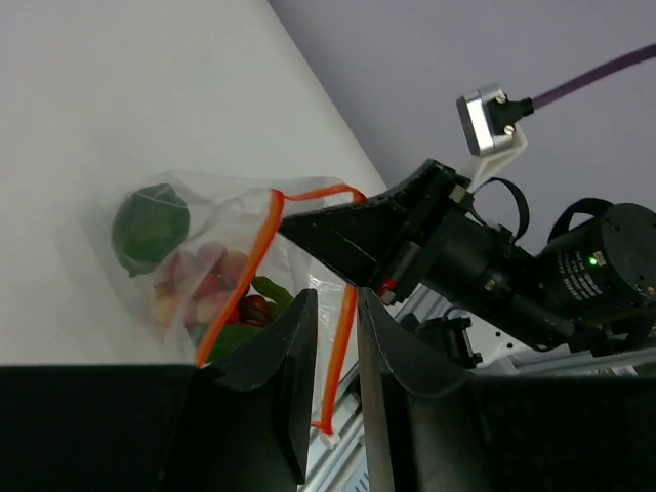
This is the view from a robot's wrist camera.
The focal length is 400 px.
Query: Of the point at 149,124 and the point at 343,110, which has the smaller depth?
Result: the point at 149,124
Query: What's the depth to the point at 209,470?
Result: about 3.8 cm
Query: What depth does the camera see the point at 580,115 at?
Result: about 60.2 cm
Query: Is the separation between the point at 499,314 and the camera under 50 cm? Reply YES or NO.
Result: YES
